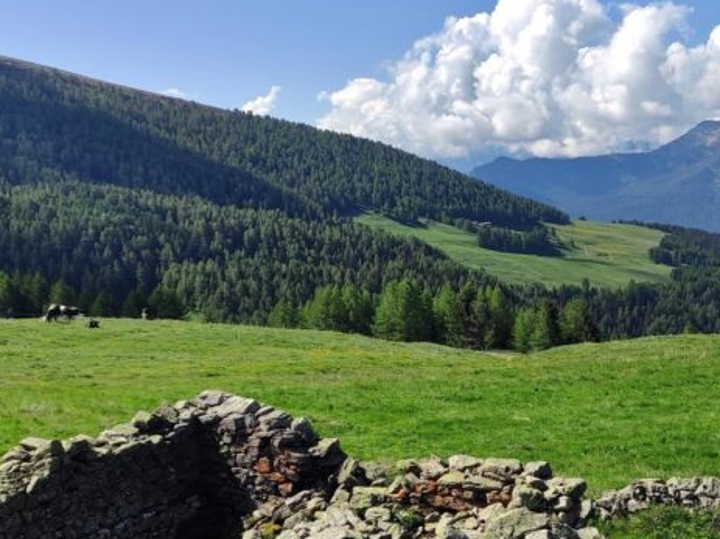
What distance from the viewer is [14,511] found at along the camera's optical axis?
16859mm

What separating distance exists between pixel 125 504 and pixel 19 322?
65.9 metres

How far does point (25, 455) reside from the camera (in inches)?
755

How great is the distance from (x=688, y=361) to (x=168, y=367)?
3550 centimetres

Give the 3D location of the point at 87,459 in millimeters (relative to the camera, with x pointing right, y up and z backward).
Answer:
(-5943, -4295, -19057)

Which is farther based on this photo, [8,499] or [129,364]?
[129,364]

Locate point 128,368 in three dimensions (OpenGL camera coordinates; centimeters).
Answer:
(-1515, -678, -5653)

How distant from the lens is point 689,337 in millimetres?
60673

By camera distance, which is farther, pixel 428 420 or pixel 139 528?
pixel 428 420

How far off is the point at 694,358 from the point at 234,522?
34485 mm

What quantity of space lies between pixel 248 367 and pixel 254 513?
3827 centimetres

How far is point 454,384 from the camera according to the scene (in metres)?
44.6

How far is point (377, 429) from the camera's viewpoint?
3490 cm

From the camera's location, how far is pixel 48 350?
63396 millimetres

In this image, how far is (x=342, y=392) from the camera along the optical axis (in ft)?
143

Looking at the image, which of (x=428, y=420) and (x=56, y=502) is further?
(x=428, y=420)

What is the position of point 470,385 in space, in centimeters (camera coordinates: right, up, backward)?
(645, -667, -4386)

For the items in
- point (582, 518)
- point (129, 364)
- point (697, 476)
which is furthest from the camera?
point (129, 364)

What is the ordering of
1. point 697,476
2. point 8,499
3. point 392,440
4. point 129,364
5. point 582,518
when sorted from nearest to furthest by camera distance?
1. point 8,499
2. point 582,518
3. point 697,476
4. point 392,440
5. point 129,364

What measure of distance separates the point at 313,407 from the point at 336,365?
66.5ft

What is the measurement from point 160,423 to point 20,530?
5.49 metres

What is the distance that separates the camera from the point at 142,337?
240ft

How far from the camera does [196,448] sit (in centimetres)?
2259
